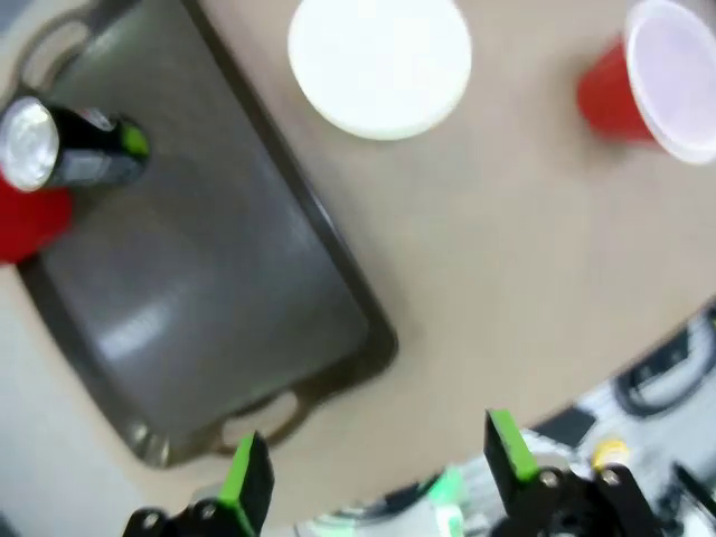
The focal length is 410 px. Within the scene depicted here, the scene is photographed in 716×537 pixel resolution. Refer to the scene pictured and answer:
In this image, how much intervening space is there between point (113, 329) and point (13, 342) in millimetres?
144

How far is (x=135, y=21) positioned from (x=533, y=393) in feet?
1.552

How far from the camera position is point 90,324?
29.6cm

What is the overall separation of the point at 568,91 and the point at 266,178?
26.7cm

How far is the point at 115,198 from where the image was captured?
0.895ft

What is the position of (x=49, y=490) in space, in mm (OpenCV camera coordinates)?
(-388, 277, 369)

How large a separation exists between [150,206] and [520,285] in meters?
0.304

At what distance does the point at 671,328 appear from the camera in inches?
13.72

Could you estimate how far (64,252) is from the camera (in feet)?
0.923

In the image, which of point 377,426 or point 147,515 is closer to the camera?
point 147,515

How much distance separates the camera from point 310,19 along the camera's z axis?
0.648 feet

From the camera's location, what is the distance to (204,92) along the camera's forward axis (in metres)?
0.267

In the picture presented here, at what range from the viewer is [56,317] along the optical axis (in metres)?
0.293

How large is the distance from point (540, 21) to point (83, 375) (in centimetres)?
51.5

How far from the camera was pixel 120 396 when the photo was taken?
1.025 ft

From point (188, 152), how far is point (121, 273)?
109 mm

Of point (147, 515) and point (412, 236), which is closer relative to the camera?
point (147, 515)

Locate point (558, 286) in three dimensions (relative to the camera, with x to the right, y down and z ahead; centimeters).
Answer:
(18.5, 0.9, 32.6)

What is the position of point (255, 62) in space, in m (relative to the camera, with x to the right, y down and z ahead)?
(-0.070, -0.161, 0.270)

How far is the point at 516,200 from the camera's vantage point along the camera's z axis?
0.308 metres
